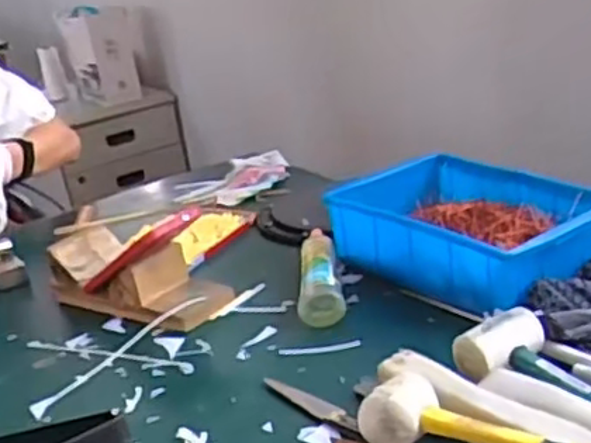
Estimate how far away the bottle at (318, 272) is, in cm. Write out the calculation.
Edges: (312, 229), (333, 325)
Real span ≈ 11.2 cm
Apparent span = sqrt((333 - 312)^2 + (325 - 229)^2) = 98 px
Focal length ≈ 830 px
Distance from the camera = focal length * real span / apparent span = 830 * 11.2 / 98 = 94.9 cm
